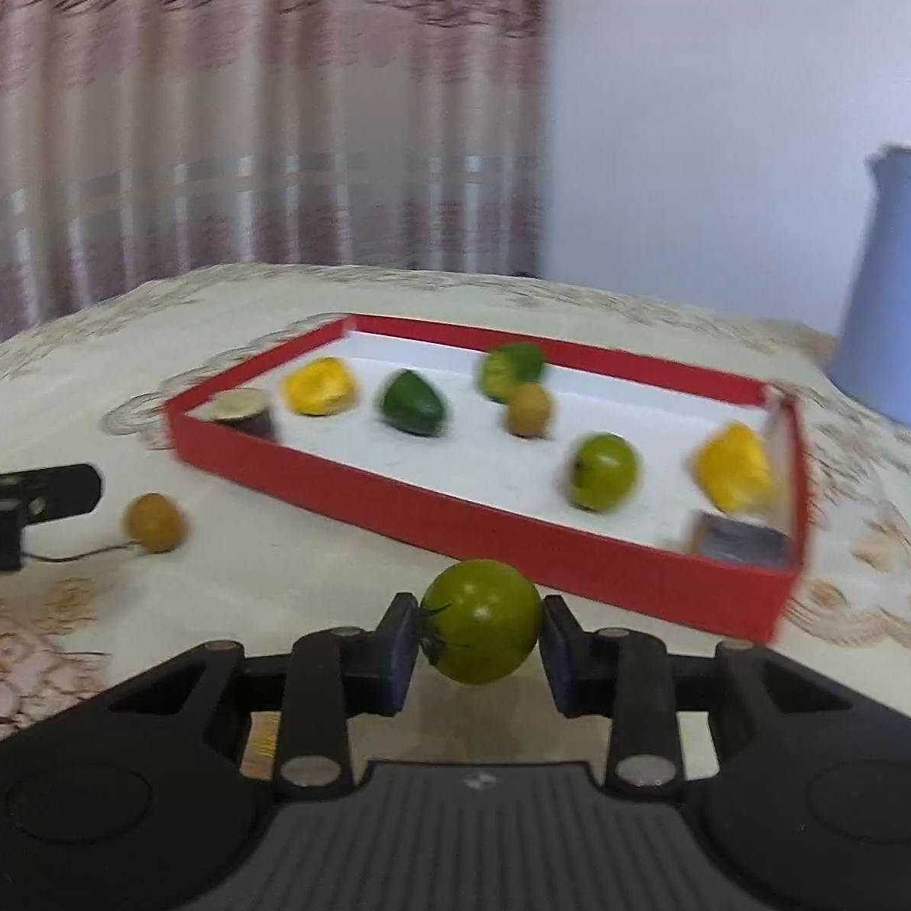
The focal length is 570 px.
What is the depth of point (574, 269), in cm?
136.1
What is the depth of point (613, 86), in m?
1.081
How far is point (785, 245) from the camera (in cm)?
100.2
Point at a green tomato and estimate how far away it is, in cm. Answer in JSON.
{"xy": [483, 632], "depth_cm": 11.9}
